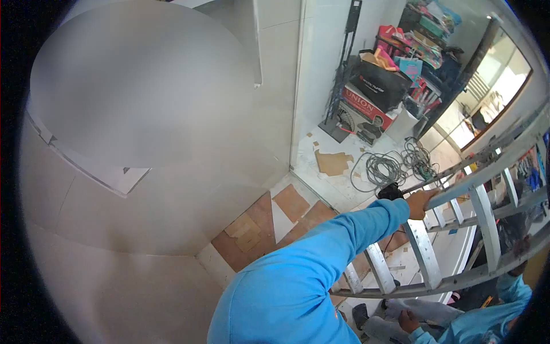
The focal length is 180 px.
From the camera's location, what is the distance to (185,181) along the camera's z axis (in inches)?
36.80

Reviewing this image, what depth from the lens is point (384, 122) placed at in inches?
51.65

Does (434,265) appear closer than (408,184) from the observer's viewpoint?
Yes

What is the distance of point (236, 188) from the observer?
50.08 inches

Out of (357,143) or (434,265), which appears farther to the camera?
(357,143)

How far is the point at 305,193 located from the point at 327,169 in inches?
11.40

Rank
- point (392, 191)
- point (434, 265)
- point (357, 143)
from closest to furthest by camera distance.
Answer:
point (434, 265) → point (392, 191) → point (357, 143)

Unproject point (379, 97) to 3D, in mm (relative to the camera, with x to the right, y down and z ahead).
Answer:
(699, -569, 1199)

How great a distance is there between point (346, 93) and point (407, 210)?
1.257m

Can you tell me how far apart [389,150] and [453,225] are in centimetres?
108.5

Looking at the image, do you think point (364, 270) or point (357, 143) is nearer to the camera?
point (364, 270)

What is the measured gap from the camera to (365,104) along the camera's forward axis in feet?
4.294

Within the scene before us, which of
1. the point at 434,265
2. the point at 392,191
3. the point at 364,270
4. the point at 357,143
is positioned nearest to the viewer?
the point at 434,265

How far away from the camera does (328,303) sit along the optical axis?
15.8cm

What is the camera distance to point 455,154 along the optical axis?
1881mm

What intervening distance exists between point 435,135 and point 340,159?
1.482m

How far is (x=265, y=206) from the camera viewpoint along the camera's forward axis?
1393 mm

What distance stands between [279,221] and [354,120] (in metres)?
1.135

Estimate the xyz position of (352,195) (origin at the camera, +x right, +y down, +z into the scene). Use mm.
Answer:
(527, 228, 1439)

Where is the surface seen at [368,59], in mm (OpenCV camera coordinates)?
(574, -814, 1034)

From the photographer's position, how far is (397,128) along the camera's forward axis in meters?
1.720

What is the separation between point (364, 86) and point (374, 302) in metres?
1.774

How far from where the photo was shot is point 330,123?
67.91 inches
